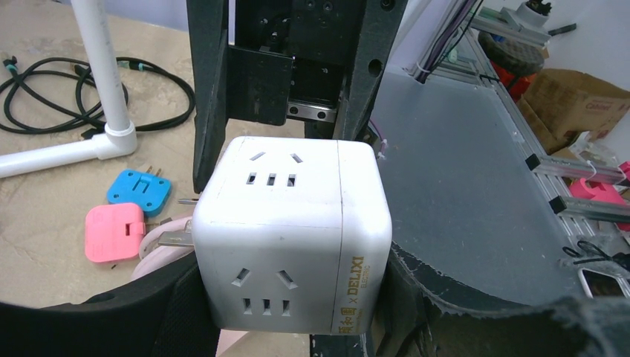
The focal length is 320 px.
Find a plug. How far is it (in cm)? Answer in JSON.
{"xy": [140, 189], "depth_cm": 40.3}
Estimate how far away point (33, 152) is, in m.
0.379
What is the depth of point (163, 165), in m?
0.452
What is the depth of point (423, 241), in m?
0.497
